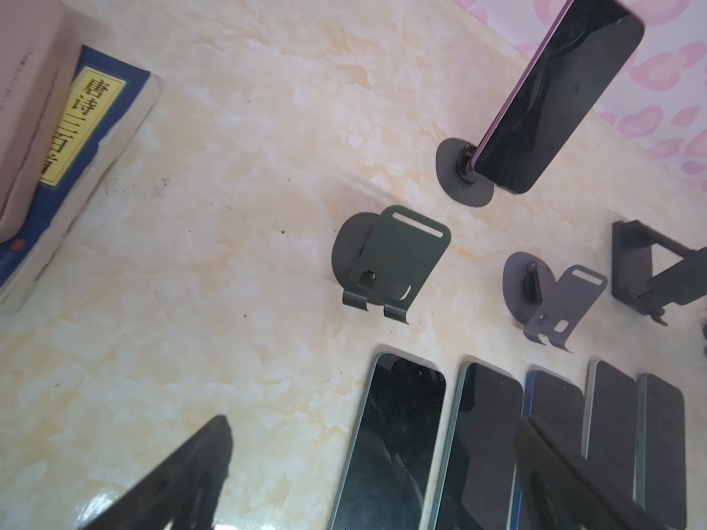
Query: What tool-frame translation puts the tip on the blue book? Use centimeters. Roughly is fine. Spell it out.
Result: nineteen centimetres left; nine centimetres up; nineteen centimetres forward
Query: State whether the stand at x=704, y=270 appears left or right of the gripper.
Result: right
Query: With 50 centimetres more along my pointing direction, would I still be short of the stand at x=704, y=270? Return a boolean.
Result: false
